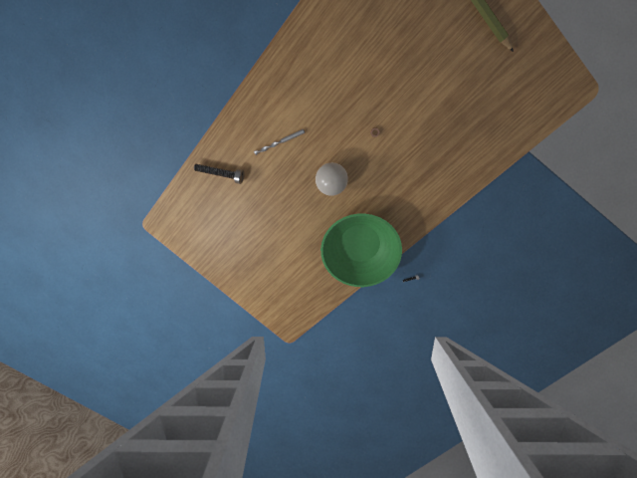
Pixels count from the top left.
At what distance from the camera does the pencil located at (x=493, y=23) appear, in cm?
The depth is 29.4 centimeters.
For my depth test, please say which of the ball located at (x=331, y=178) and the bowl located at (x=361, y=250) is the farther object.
It's the bowl.
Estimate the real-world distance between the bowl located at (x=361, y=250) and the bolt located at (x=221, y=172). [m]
Somewhere around 0.213 meters.
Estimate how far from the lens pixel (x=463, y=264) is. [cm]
About 40.7 centimeters from the camera.
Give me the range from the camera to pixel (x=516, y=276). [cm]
40.5 centimeters.
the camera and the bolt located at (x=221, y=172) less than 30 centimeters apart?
Nope
